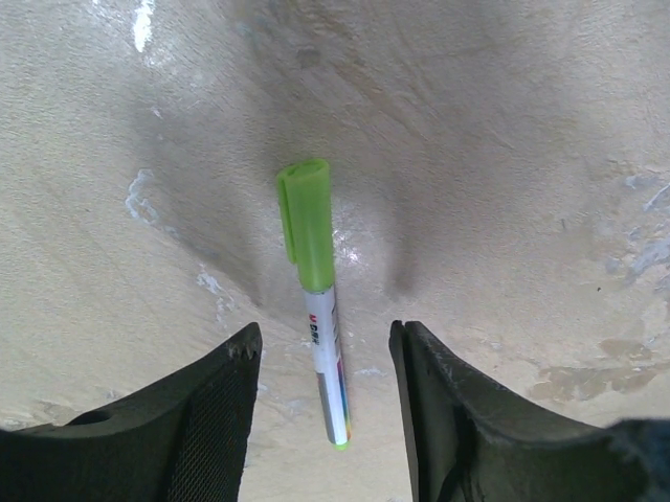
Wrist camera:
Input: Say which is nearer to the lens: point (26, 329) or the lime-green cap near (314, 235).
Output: The lime-green cap near (314, 235).
